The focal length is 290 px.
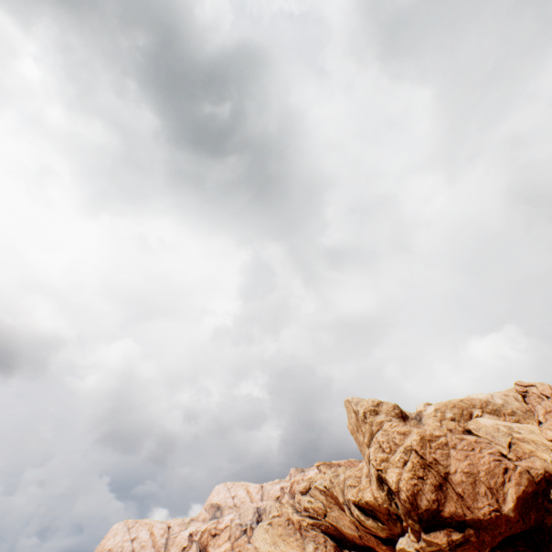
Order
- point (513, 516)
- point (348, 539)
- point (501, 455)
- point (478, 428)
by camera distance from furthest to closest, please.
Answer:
point (348, 539), point (478, 428), point (501, 455), point (513, 516)

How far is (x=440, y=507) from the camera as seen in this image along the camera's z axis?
4278 cm

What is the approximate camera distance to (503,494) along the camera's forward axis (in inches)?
1603

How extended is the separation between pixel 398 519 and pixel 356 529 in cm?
1537

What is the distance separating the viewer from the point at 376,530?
62.0 metres

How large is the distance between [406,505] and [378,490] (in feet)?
20.8

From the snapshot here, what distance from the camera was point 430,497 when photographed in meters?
43.6

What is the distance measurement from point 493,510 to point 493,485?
9.85 feet

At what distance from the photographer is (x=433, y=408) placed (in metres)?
60.7

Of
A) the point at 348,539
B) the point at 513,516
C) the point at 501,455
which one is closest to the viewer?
the point at 513,516

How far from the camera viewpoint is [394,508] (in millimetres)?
48690

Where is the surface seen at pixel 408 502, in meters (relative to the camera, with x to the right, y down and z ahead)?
(20.32, 34.94, 44.37)

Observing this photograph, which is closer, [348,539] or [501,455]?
[501,455]

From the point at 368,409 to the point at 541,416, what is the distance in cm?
2972

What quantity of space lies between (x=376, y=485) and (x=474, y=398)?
27506 mm

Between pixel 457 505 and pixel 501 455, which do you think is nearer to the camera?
pixel 457 505

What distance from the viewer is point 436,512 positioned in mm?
43196

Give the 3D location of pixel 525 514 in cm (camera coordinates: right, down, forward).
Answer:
(3502, 3375, 4064)

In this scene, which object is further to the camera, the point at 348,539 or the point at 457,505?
the point at 348,539

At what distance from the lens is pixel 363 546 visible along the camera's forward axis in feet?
238

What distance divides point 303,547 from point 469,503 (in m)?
56.8

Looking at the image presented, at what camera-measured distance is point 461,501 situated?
138ft

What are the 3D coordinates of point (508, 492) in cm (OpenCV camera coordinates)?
(3268, 3051, 4066)
